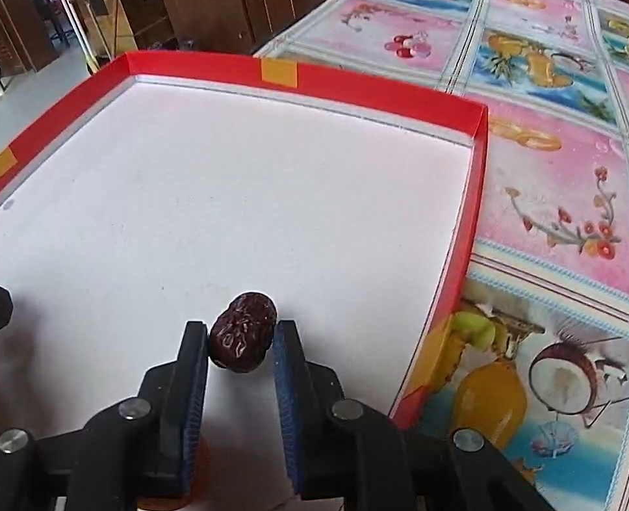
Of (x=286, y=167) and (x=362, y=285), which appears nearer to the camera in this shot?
(x=362, y=285)

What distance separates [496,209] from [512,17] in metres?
0.31

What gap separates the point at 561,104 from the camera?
23.9cm

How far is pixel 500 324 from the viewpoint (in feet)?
0.49

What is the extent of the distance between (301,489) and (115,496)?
3.4 centimetres

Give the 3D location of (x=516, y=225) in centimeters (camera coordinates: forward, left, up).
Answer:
(18.0, -10.1, 1.3)

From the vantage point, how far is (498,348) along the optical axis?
14.4 cm

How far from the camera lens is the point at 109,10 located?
153.5 cm

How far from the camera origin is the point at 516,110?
0.24m

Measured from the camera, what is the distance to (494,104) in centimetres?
24.2

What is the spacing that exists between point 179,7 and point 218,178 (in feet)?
5.14

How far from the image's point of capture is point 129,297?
157 mm

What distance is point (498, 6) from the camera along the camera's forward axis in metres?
0.36

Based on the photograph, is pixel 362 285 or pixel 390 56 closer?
pixel 362 285

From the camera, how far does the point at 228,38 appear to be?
4.537 feet

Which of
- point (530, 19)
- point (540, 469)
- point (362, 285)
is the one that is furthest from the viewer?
point (530, 19)

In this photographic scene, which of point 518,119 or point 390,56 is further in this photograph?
point 390,56

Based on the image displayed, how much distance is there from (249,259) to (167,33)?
7.097ft

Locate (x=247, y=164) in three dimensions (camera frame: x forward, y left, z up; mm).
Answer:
(204, 35, 47)

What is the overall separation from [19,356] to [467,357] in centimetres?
18.9

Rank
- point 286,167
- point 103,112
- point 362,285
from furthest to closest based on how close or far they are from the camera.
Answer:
1. point 103,112
2. point 286,167
3. point 362,285

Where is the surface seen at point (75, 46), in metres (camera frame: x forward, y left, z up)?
(2.840, 2.137, 1.951)

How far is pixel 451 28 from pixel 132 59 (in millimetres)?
291
